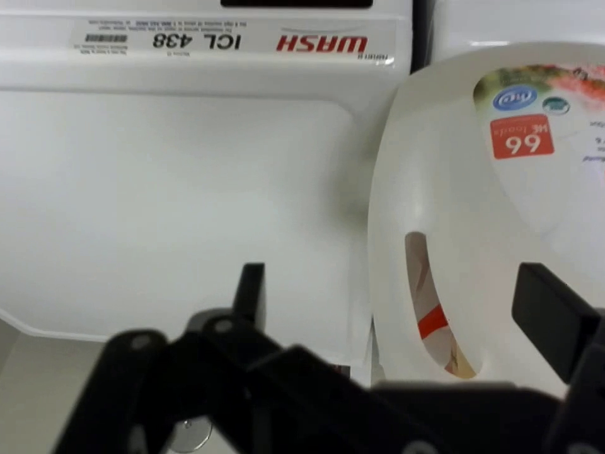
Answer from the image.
> Is the surface at x=113, y=226 or is the surface at x=199, y=282 the farther one from the camera?
the surface at x=199, y=282
> Which is the more faraway one, the surface at x=188, y=75 or the surface at x=237, y=228?
the surface at x=237, y=228
> is the surface at x=475, y=272 behind the surface at x=329, y=30 depth-wise
no
> How far does the camera sit from the surface at x=529, y=140, in centimetres?
23.4 centimetres
